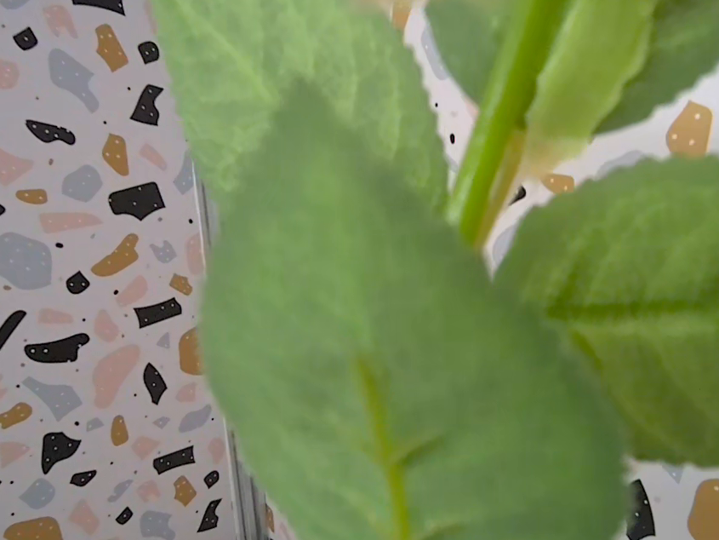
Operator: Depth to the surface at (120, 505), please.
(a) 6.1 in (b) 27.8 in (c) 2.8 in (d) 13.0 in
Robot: (b)
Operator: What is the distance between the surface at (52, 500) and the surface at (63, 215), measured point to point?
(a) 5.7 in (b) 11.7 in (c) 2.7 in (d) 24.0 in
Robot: (b)
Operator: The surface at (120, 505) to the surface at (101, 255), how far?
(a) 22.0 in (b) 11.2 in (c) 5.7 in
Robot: (b)
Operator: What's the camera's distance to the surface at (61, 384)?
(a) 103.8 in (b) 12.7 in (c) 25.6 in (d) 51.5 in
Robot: (c)
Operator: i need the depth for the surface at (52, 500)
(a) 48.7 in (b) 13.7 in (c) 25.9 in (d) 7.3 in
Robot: (c)
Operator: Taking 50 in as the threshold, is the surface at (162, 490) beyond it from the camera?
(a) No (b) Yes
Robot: (a)
